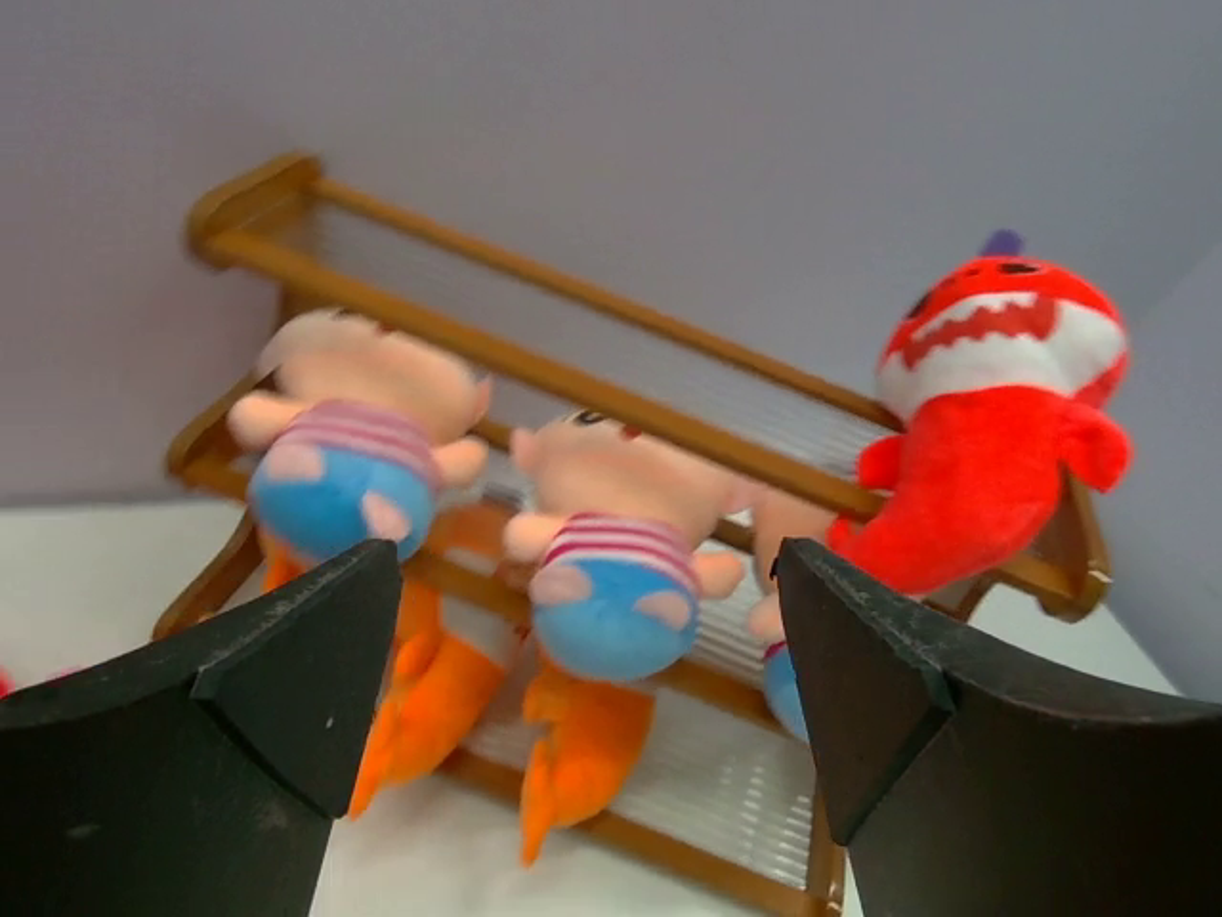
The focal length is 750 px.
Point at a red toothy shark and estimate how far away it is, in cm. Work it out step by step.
Location: (999, 371)
Edge pixels: (880, 400), (1124, 471)
Size in the image = √((1124 − 880)² + (471 − 400)²) = 254 px
Actual size ≈ 12.3 cm
Depth = focal length × actual size ÷ size in the image = 750 × 12.3 ÷ 254 = 36.3 cm
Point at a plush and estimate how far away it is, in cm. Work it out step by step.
Location: (631, 505)
Edge pixels: (504, 539), (738, 557)
Size in the image = √((738 − 504)² + (557 − 539)²) = 235 px
Actual size ≈ 13.0 cm
Depth = focal length × actual size ÷ size in the image = 750 × 13.0 ÷ 235 = 41.5 cm
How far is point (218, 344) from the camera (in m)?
0.52
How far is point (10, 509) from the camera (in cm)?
57.1
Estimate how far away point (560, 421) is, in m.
0.45
